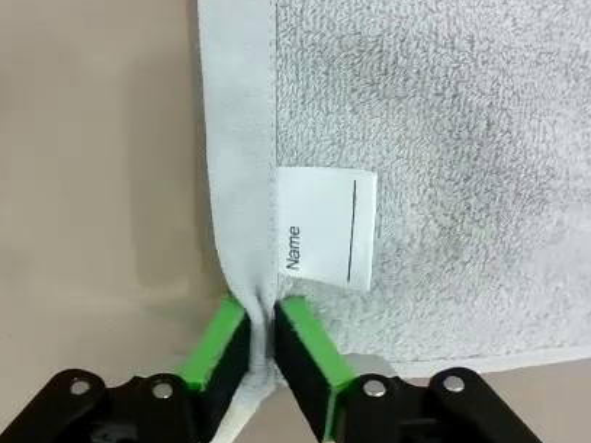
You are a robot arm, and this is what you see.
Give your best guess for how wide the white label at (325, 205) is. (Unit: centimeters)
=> 2.6 cm
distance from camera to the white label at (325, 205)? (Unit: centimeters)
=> 13.8 cm
